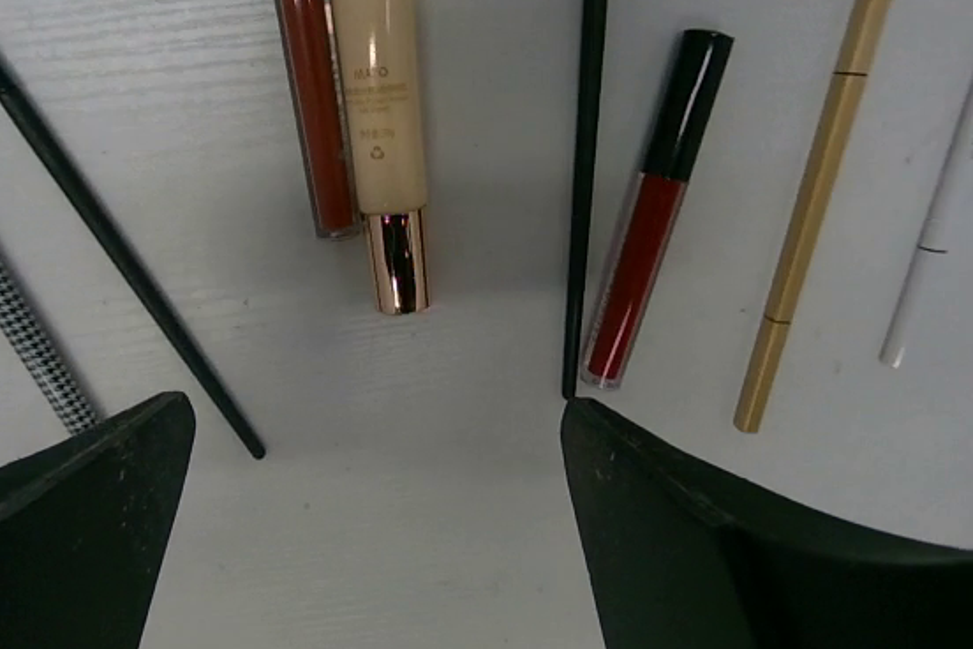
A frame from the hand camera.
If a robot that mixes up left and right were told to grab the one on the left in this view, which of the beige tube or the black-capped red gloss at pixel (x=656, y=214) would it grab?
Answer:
the black-capped red gloss
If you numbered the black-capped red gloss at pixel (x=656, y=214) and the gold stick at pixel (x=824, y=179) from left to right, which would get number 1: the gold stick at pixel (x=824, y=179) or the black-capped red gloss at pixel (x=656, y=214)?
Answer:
the black-capped red gloss
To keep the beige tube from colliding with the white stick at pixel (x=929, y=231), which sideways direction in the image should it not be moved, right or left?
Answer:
right
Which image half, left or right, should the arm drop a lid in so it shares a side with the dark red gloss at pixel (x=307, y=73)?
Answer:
left
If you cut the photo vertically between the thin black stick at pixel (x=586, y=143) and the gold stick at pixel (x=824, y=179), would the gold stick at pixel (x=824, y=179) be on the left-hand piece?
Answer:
no
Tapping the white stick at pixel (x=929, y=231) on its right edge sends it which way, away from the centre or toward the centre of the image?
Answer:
toward the centre
